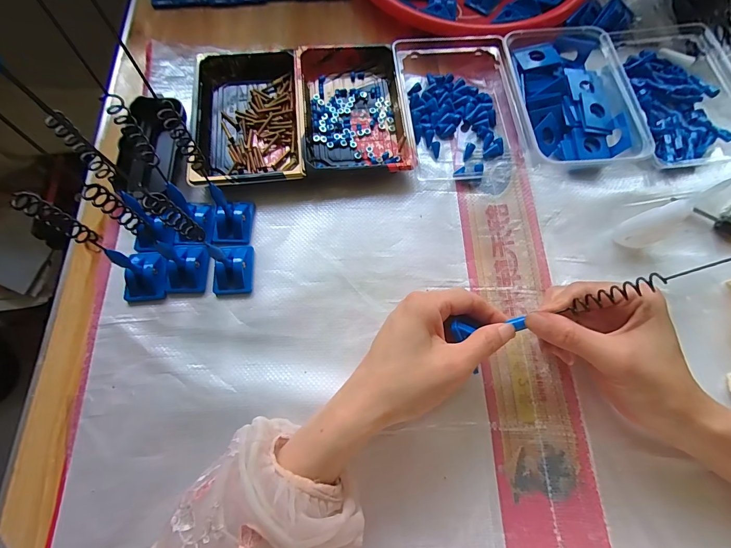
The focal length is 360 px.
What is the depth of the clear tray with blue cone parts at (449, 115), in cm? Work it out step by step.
Endpoints: (492, 36), (492, 193)
Real span ≈ 16.3 cm
Span in pixels = 193 − 36 = 157 px
Depth = focal length × real span ÷ span in pixels = 360 × 16.3 ÷ 157 = 37.4 cm
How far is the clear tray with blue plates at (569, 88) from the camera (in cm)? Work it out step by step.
Endpoints: (563, 27), (597, 165)
Real span ≈ 14.7 cm
Span in pixels = √((597 − 563)² + (165 − 27)²) = 142 px
Depth = focal length × real span ÷ span in pixels = 360 × 14.7 ÷ 142 = 37.3 cm
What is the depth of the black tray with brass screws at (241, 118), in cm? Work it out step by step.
Endpoints: (249, 52), (249, 183)
Real span ≈ 13.5 cm
Span in pixels = 183 − 52 = 131 px
Depth = focal length × real span ÷ span in pixels = 360 × 13.5 ÷ 131 = 37.1 cm
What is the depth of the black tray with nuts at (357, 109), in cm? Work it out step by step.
Endpoints: (357, 47), (357, 168)
Real span ≈ 12.6 cm
Span in pixels = 168 − 47 = 121 px
Depth = focal length × real span ÷ span in pixels = 360 × 12.6 ÷ 121 = 37.5 cm
